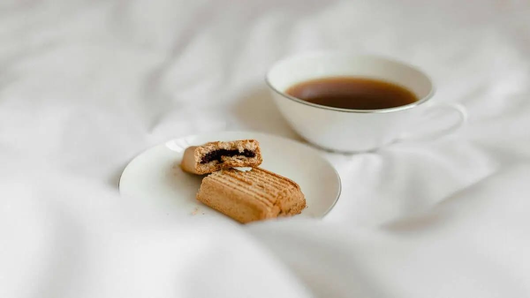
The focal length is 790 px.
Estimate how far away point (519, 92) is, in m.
0.601
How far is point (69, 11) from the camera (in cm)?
63.8
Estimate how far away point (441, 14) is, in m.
0.664
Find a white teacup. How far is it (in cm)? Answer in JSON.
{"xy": [355, 120], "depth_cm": 48.6}
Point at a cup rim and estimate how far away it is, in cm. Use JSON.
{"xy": [352, 110], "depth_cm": 48.2}
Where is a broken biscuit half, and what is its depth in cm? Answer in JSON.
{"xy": [221, 156], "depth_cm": 48.1}
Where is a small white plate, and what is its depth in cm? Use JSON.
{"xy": [185, 185], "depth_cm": 46.9}
